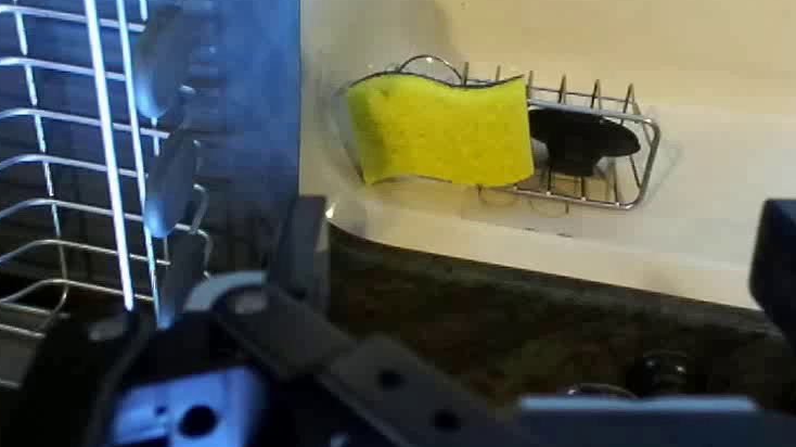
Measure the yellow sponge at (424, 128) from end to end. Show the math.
Physical size ≈ 11.3 cm
Opposite edges: (353, 127), (529, 130)
Apparent size = sqrt((529 - 353)^2 + (130 - 127)^2) = 176 px
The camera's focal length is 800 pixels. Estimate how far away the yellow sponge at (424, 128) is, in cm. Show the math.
Depth = focal length * physical size / apparent size = 800 * 11.3 / 176 = 51.4 cm
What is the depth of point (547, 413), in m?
0.096
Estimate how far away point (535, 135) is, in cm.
53.8
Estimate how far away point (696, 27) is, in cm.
61.8
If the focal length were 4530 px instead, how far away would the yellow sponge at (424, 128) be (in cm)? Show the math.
Depth = focal length * physical size / apparent size = 4530 * 11.3 / 176 = 290.8 cm
